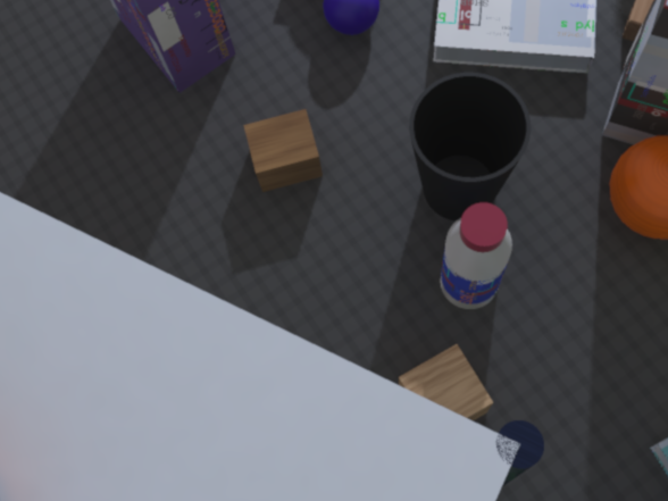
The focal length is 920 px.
which farther the ball at 351,6 or the bottle at 475,256: ball
the cube at 449,384 depth (from camera) (cm): 64.6
depth difference (the spot at 636,380 farther than the spot at 0,394) (cm): 24.4
camera depth of the cup at 467,140 (cm): 72.6
lens-to-spot at 493,108 distance (cm): 67.4
the spot at 66,376 depth from viewpoint (cm): 44.3
the spot at 65,490 z-depth (cm): 42.6
the spot at 182,15 distance from viewpoint (cm): 70.4
